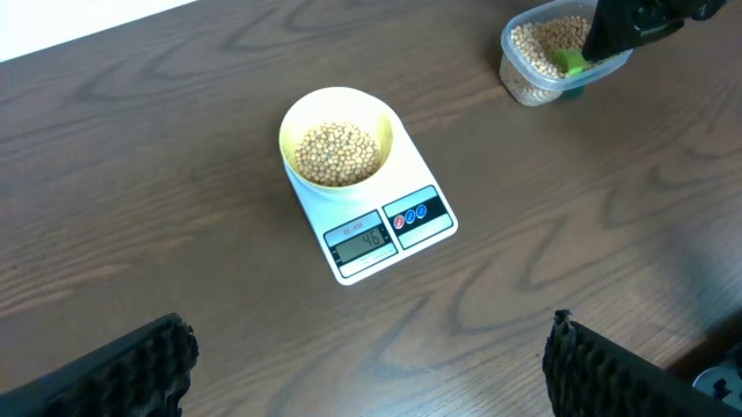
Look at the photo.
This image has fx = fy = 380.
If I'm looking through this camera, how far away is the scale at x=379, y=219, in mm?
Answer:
423 mm
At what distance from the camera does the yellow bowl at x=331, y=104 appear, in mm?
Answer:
416 mm
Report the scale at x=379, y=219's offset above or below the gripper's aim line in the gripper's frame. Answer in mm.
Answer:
down by 125 mm
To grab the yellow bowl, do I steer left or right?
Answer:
left
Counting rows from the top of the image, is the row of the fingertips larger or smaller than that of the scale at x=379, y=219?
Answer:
larger
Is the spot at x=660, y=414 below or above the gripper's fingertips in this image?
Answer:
below
